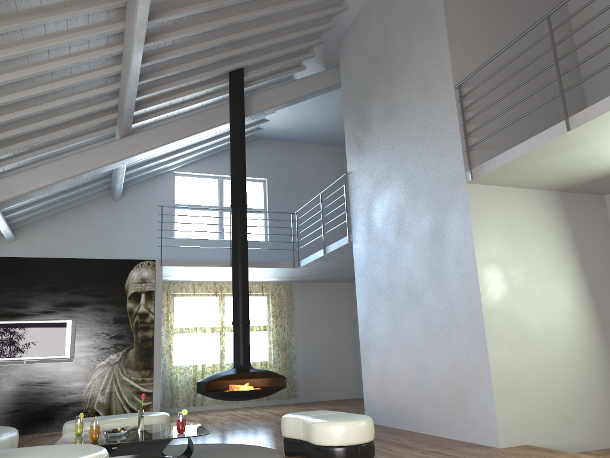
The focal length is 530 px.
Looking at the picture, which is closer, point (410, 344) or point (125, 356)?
point (410, 344)

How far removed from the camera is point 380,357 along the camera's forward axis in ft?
22.2

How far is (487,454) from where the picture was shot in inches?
177

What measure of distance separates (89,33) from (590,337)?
19.5 feet

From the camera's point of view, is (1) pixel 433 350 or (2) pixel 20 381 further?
(2) pixel 20 381

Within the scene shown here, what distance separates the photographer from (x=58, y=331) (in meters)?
8.06

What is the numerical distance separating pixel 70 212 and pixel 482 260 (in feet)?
26.3

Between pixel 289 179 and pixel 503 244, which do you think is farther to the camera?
pixel 289 179

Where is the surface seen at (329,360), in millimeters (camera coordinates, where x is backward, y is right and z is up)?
(-11332, 518, -2818)

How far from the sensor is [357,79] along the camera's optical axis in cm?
776

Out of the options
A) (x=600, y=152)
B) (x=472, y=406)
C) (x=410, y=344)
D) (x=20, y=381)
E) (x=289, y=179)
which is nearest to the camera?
(x=600, y=152)

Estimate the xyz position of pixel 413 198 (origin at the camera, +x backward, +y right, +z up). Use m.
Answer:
(-6.21, 1.28, 0.35)

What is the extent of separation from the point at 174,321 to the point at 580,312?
12.1m

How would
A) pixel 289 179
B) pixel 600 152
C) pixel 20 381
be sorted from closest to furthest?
pixel 600 152 < pixel 20 381 < pixel 289 179

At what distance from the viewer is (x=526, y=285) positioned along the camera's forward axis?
5.29 meters

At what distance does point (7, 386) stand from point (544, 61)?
8.45 metres

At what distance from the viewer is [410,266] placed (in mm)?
6226

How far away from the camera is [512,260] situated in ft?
17.4

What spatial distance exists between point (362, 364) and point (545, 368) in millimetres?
2664

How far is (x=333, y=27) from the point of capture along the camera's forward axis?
8.08 m

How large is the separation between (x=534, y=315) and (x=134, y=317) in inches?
238

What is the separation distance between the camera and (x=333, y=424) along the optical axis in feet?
14.2

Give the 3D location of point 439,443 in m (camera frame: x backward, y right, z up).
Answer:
(-5.15, 1.31, -2.09)
